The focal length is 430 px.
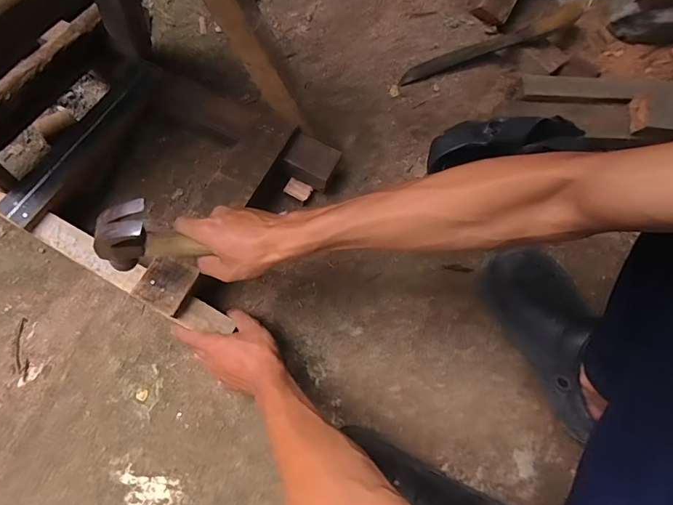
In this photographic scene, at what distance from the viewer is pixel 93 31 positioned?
591mm

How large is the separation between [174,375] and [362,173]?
1.339 feet

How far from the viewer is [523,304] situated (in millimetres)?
616

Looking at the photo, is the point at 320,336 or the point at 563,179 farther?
the point at 320,336

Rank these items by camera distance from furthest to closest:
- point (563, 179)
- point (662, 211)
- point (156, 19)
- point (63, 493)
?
point (156, 19) → point (63, 493) → point (563, 179) → point (662, 211)

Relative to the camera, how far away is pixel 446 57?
0.79m

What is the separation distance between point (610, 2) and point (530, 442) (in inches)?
34.86

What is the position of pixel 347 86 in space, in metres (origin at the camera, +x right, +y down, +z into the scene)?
(0.016, -0.292, 0.739)

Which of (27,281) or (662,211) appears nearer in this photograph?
(662,211)

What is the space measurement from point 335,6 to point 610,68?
0.55 metres

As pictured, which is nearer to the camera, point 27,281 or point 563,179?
point 563,179

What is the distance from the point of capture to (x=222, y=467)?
0.56m

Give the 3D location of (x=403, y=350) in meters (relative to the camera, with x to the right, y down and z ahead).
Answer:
(0.089, 0.134, 0.636)

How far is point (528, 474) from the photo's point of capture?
2.022 ft

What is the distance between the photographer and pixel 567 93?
73.8 cm

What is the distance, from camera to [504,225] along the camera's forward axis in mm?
375

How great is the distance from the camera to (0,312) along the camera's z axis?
0.57 m

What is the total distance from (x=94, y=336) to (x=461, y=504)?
498mm

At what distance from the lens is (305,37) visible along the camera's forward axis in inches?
29.68

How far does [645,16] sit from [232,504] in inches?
41.72

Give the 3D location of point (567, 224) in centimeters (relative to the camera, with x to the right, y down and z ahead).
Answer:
(17.8, -2.4, 35.9)

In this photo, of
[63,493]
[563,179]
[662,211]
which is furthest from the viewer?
[63,493]

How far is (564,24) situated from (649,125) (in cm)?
26.3
